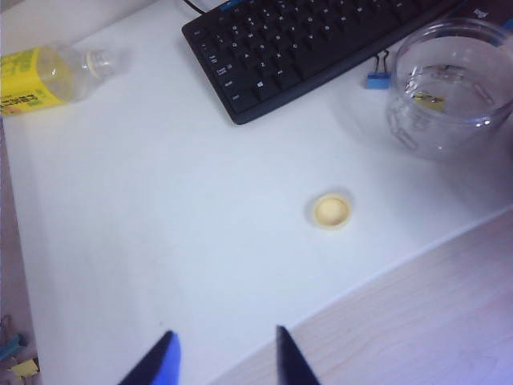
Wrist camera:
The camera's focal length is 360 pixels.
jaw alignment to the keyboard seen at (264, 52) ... right 0.3 inches / up 0.9 inches
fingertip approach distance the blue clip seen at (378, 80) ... 12.2 inches
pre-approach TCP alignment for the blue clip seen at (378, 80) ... right 4.8 inches / up 0.1 inches
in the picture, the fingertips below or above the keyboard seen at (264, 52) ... below
